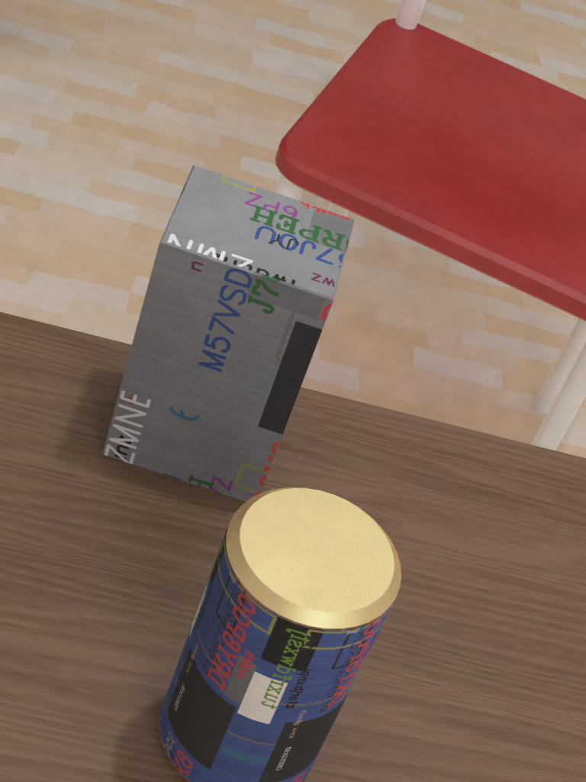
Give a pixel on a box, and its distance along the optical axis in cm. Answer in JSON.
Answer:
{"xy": [226, 333], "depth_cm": 66.4}

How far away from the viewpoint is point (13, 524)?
680mm

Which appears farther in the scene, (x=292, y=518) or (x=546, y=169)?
(x=546, y=169)

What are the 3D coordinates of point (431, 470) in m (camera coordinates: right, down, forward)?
(0.071, 0.041, 0.780)

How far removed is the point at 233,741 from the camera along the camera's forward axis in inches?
22.73

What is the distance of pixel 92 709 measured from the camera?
62.1 centimetres

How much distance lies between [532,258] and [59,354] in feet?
3.132

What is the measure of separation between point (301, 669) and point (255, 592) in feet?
0.118

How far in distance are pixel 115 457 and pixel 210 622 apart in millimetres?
181

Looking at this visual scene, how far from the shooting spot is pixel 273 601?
529 mm

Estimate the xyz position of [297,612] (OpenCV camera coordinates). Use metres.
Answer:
(0.002, 0.076, 0.528)

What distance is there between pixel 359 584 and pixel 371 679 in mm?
141

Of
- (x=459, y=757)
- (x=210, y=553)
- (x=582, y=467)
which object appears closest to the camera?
(x=459, y=757)

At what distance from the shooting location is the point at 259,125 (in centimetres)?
254.0

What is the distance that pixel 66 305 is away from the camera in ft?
6.831

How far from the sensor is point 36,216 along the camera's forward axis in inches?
86.81

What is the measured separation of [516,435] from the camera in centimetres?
214.2

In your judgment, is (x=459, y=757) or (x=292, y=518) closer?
(x=292, y=518)
